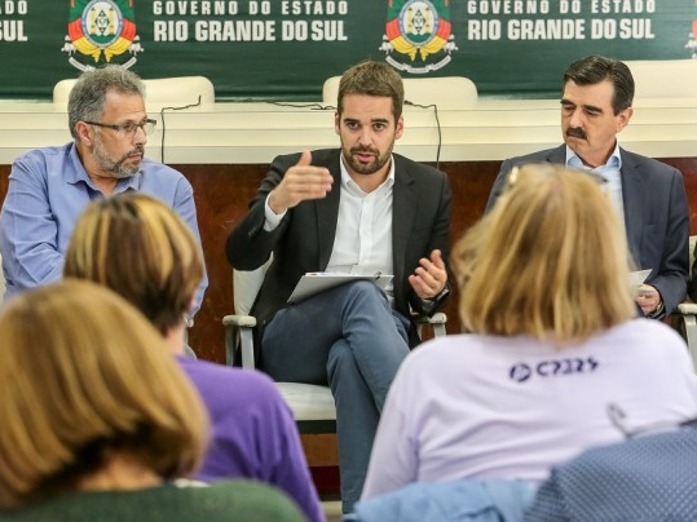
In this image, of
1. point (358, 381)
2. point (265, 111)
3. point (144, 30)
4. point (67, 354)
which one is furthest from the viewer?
point (144, 30)

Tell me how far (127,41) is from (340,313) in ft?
13.7

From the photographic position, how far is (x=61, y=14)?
31.9 feet

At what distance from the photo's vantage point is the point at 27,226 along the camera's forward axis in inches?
243

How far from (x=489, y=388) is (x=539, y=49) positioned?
686 centimetres

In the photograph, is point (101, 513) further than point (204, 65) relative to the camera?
No

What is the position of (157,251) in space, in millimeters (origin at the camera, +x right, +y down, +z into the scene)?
(-289, -15, 3100)

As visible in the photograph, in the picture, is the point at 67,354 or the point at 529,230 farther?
the point at 529,230

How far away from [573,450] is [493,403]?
14 centimetres

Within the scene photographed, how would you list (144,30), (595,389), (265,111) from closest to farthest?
(595,389) → (265,111) → (144,30)

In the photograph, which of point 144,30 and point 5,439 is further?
point 144,30

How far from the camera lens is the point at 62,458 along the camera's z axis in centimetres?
208

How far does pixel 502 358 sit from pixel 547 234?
22 cm

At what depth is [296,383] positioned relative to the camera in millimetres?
6158

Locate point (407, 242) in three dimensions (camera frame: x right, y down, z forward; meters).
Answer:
(0.19, -0.06, 6.53)

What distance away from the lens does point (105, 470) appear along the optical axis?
7.17 ft

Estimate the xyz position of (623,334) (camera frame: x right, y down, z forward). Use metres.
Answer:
(0.45, 0.12, 3.32)

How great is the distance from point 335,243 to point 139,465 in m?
4.36

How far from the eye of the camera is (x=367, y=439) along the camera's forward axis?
5693 mm

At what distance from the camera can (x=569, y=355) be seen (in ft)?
10.6

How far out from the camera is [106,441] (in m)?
2.12

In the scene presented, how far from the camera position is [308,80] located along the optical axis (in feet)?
32.4

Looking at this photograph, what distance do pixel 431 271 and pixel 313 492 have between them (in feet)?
9.15
